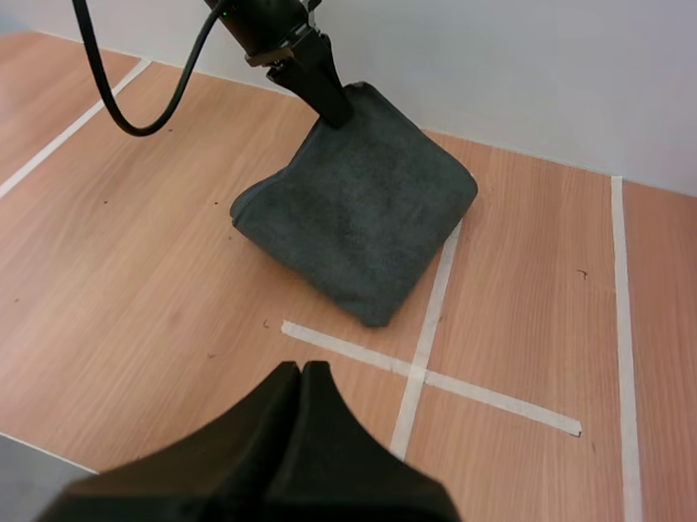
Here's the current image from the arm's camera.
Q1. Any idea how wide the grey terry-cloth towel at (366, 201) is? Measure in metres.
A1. Roughly 0.150 m

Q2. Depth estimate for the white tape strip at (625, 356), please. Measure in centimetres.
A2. Roughly 35.4 cm

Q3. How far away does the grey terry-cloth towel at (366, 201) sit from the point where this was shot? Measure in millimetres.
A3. Roughly 371 mm

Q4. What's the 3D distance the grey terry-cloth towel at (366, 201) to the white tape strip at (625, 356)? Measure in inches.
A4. Roughly 10.1 in

